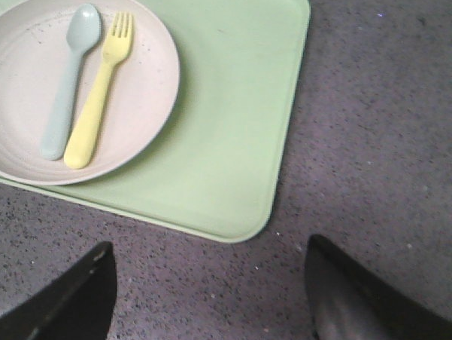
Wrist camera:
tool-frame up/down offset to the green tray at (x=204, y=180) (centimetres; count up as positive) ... -5.2
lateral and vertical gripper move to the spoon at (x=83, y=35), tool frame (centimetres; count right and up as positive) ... [-12.5, 6.1]
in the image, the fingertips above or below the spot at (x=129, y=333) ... above
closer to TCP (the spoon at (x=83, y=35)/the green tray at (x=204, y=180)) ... green tray
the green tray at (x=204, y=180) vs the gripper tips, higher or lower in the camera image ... higher
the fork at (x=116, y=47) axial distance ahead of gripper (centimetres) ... 27.6
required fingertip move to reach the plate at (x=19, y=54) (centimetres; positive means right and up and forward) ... [-18.7, 4.4, 27.4]
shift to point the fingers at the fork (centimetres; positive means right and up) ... [-9.4, 5.1]
